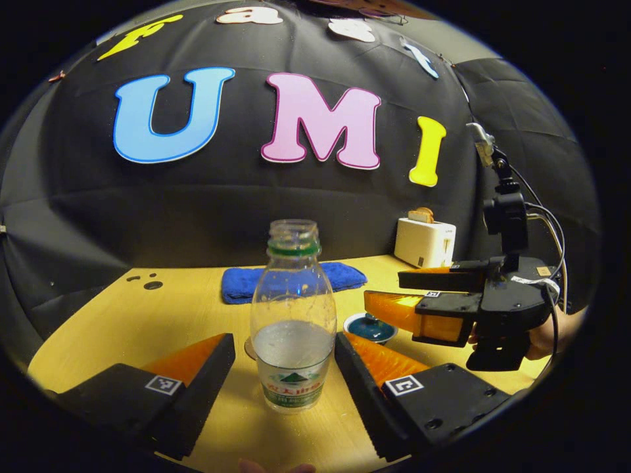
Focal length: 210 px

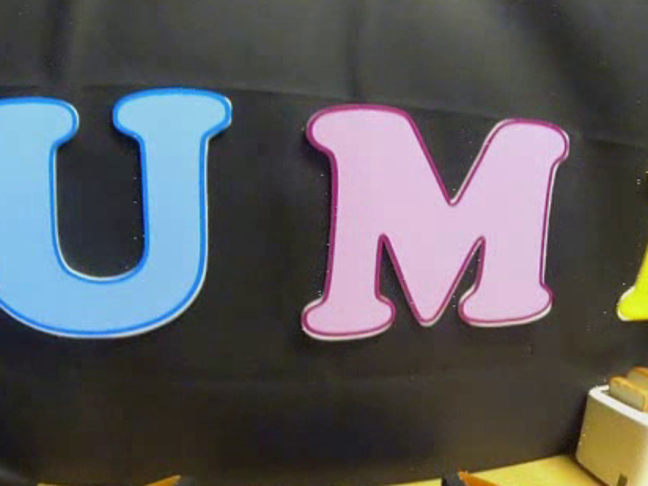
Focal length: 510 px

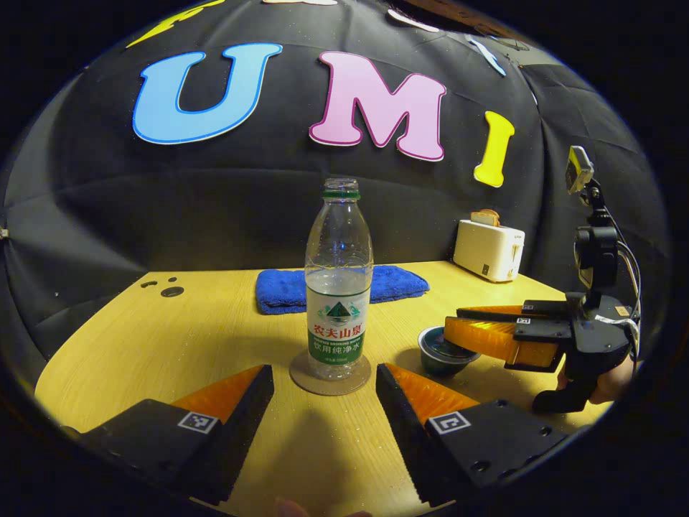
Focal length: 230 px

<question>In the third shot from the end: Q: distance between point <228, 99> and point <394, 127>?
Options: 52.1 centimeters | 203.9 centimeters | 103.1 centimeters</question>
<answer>52.1 centimeters</answer>
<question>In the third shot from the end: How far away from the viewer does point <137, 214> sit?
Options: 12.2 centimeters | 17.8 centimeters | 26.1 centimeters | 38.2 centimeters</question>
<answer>38.2 centimeters</answer>
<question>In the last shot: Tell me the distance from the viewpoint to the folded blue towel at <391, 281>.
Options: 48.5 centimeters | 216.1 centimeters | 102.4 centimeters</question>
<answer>48.5 centimeters</answer>
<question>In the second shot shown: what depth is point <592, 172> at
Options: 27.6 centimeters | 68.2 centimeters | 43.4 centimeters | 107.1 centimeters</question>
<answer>68.2 centimeters</answer>
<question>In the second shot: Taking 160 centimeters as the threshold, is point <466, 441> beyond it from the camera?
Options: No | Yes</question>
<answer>No</answer>
